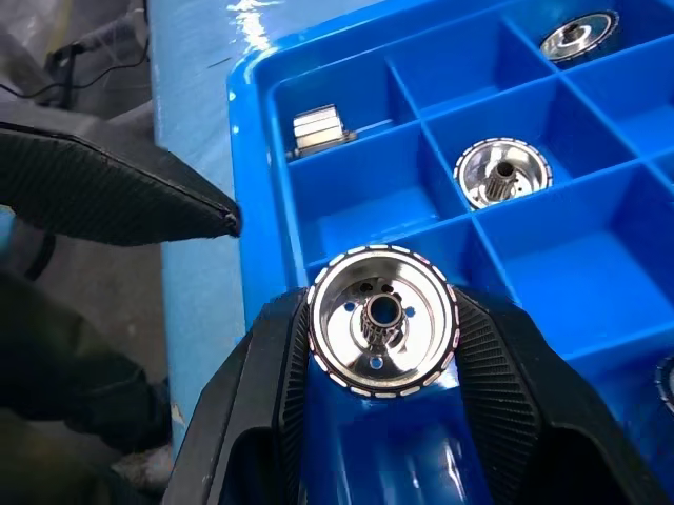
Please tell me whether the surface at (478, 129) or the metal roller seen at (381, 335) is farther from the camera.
surface at (478, 129)
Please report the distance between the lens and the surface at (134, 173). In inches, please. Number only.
3.2
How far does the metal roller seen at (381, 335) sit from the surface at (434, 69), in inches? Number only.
5.7
